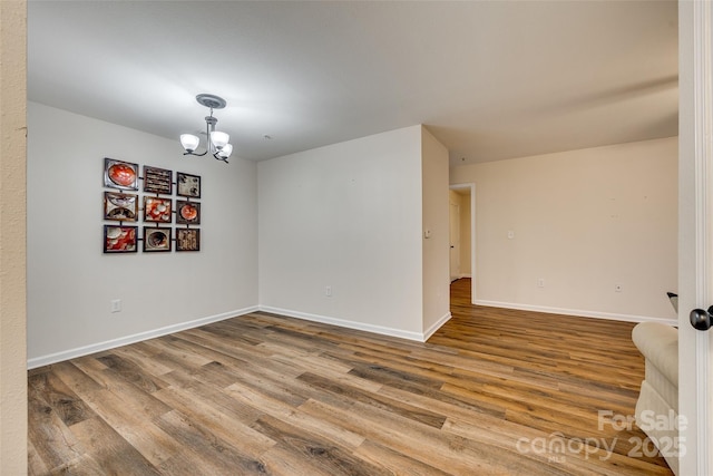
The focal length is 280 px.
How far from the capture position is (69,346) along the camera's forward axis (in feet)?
8.86

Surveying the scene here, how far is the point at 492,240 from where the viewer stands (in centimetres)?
459

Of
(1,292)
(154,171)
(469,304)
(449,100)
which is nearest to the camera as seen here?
(1,292)

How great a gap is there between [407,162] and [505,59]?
134 centimetres

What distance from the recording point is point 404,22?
164cm

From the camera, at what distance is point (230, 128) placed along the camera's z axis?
10.2 feet

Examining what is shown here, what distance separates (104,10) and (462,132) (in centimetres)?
314

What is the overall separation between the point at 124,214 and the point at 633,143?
619 cm

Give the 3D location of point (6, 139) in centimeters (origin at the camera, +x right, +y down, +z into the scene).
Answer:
(-63, -18, 51)

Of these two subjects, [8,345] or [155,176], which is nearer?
[8,345]

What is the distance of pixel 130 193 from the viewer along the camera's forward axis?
10.2ft

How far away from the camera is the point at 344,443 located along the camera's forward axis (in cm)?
157

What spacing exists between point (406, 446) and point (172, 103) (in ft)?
10.5

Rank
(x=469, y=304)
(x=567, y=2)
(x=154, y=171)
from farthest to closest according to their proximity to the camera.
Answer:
(x=469, y=304) > (x=154, y=171) > (x=567, y=2)

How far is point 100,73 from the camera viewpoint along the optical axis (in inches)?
82.0

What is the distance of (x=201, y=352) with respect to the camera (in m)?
2.81

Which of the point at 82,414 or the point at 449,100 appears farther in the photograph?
the point at 449,100

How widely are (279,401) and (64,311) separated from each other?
239 centimetres

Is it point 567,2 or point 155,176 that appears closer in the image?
point 567,2

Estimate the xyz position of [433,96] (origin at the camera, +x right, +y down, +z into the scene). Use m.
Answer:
(0.67, -1.23, 2.46)

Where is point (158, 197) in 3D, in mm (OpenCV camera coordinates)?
(-2346, -476, 3346)

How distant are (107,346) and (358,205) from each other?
3072 millimetres

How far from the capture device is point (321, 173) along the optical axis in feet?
12.6
